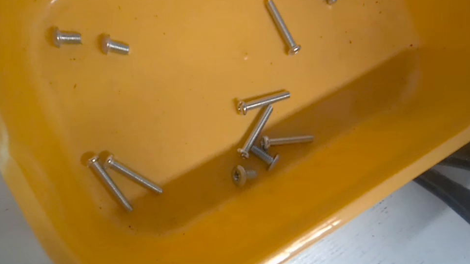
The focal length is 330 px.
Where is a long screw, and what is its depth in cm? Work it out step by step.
Pixel: (111, 161)
Edges: (105, 159), (157, 192)
Size in pixels = sqrt((157 - 105)^2 + (192 - 159)^2) = 62 px
Actual size ≈ 3.1 cm
Depth = focal length * actual size / size in pixels = 330 * 3.1 / 62 = 16.5 cm
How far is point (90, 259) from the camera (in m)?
0.116
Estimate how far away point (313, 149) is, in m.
0.194
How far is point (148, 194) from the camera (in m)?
0.174
